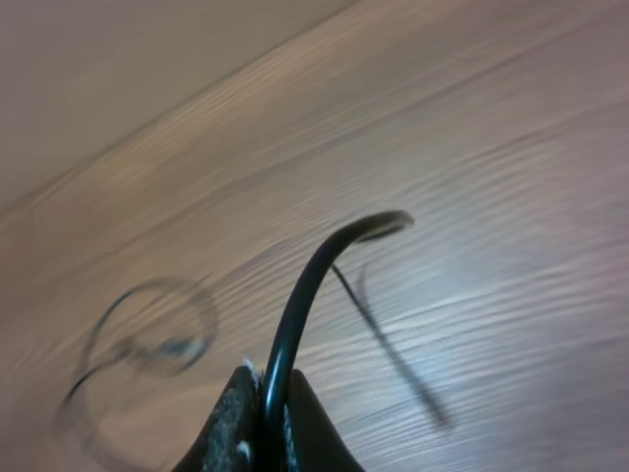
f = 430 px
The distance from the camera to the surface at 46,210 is 63.2 cm.
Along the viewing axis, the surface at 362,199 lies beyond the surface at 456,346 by 6.7 cm.
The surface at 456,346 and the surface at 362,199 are 17.1 cm apart.
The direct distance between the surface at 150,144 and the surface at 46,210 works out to 21.0 cm.
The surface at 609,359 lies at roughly 35.2 cm from the camera.
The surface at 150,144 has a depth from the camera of 59.0 cm.
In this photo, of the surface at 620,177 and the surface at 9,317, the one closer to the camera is the surface at 620,177.
